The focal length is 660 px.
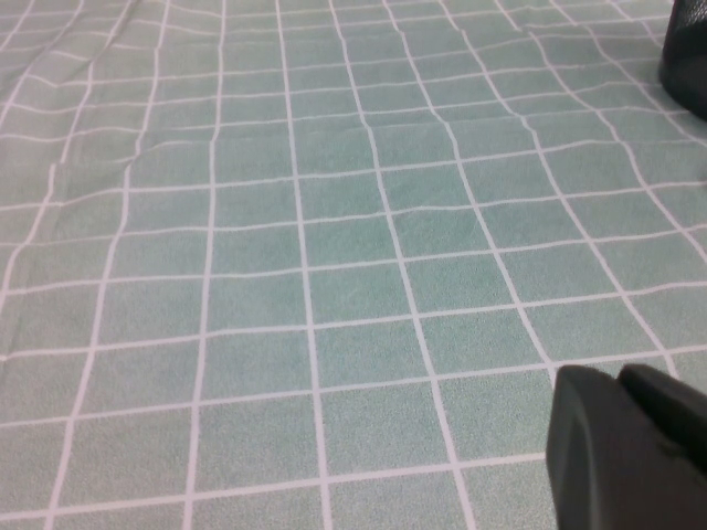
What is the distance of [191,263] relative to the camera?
33.9 centimetres

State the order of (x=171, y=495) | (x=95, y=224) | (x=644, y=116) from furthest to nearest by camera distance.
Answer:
(x=644, y=116), (x=95, y=224), (x=171, y=495)

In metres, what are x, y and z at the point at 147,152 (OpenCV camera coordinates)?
(-0.126, -0.076, 0.418)

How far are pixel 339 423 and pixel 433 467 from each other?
40 millimetres

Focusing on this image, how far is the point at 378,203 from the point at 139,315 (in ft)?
0.46

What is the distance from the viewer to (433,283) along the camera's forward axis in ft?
1.05

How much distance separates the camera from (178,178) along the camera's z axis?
1.301 ft

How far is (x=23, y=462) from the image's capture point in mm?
255

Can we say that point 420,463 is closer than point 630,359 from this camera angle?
Yes

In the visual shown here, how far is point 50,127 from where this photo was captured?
0.45 m

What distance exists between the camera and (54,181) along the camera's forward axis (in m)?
0.40

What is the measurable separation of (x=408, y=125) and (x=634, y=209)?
149 mm

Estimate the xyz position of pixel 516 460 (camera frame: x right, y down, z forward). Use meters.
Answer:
(0.061, 0.069, 0.246)

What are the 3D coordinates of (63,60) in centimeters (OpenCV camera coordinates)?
(-22.3, -16.7, 52.5)

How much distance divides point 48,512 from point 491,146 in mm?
304

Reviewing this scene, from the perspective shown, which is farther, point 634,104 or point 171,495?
point 634,104

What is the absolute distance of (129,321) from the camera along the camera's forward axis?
309 millimetres

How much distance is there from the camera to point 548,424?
0.26 metres

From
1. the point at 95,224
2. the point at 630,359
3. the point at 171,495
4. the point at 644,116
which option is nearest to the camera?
the point at 171,495

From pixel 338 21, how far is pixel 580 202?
304 millimetres

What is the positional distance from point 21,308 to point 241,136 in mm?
177

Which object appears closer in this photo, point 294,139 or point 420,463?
point 420,463

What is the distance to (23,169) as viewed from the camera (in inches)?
16.25
